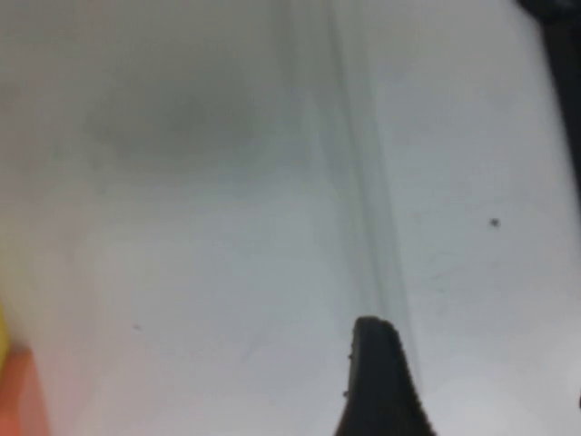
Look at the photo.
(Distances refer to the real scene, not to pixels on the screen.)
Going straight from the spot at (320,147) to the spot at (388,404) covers 95 millimetres.
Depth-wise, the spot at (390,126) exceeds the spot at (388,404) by 88 millimetres.
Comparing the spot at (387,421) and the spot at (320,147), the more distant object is the spot at (320,147).
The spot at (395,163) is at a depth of 163 millimetres.
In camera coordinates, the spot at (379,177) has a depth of 163 millimetres.
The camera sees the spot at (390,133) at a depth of 162 millimetres.
